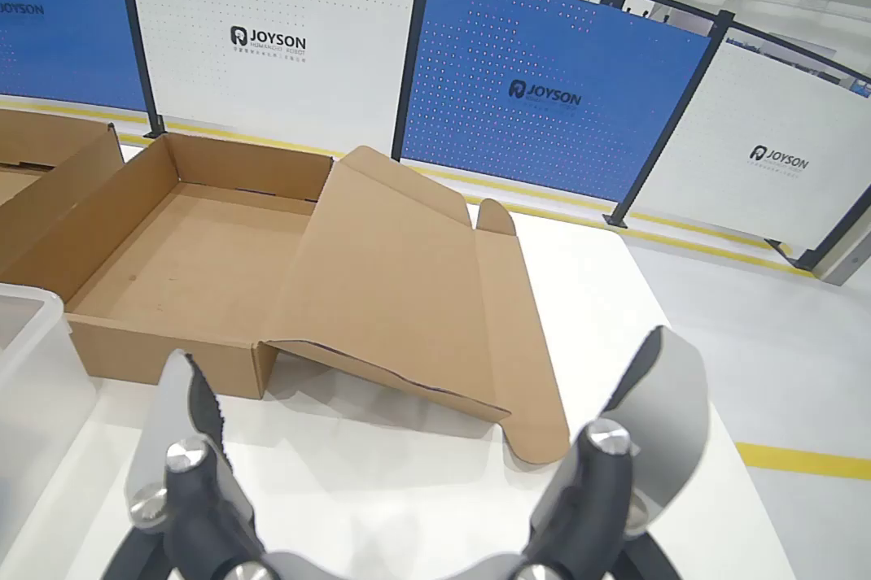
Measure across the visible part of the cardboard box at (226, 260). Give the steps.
Actual size: about 48.0 cm
Edge pixels: (54, 226), (538, 323)
Size in the image = sqrt((538 - 54)^2 + (323 - 226)^2) = 494 px
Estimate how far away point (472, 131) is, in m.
2.240
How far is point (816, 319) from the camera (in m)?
2.031
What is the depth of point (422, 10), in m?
1.848
